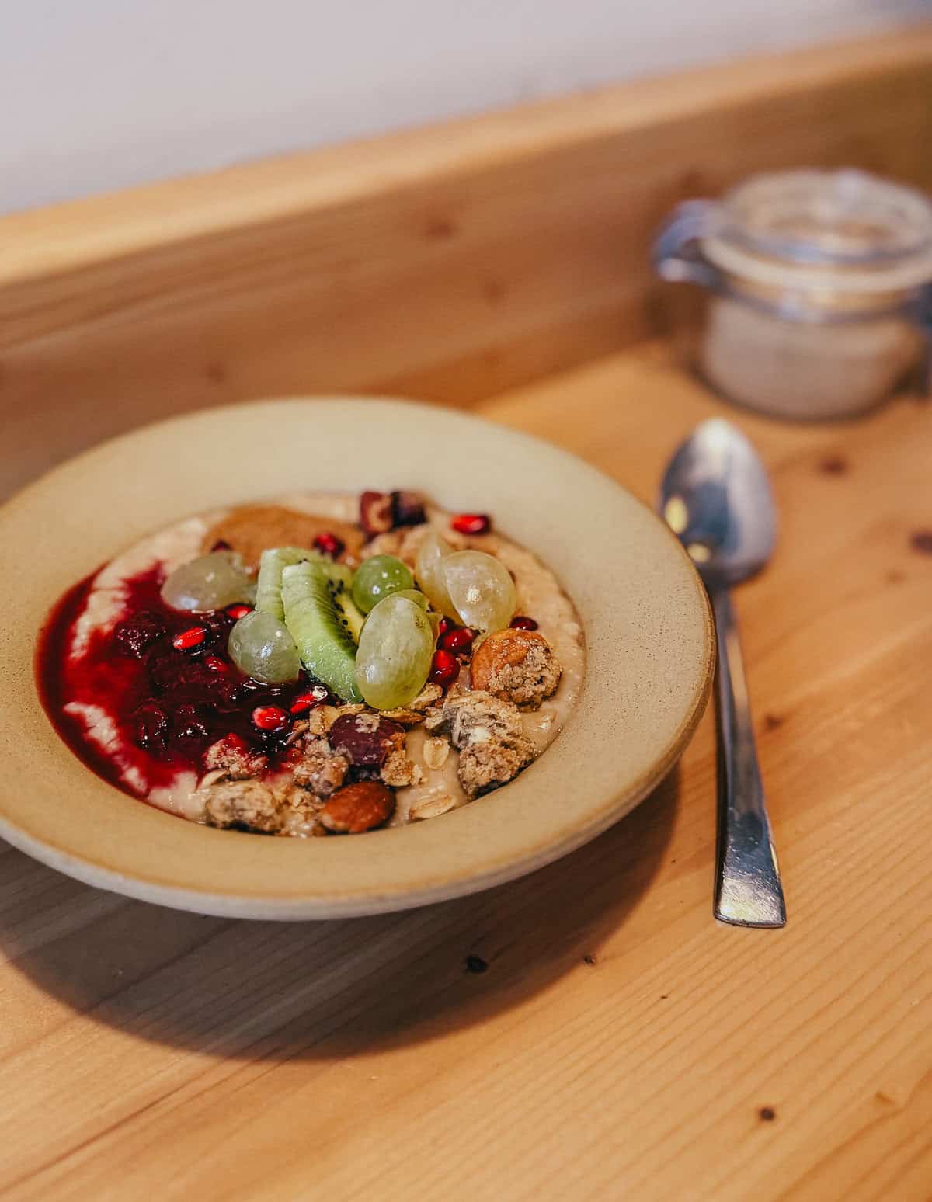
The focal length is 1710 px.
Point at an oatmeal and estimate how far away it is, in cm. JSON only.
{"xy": [315, 665], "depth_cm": 43.0}
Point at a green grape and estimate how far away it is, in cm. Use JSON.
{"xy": [394, 653], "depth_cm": 41.7}
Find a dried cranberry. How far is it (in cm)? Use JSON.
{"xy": [363, 737], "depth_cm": 40.6}
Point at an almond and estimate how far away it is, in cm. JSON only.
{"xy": [516, 667], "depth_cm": 42.0}
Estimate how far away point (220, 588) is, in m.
0.455
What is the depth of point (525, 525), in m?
0.482
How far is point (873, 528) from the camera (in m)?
0.559
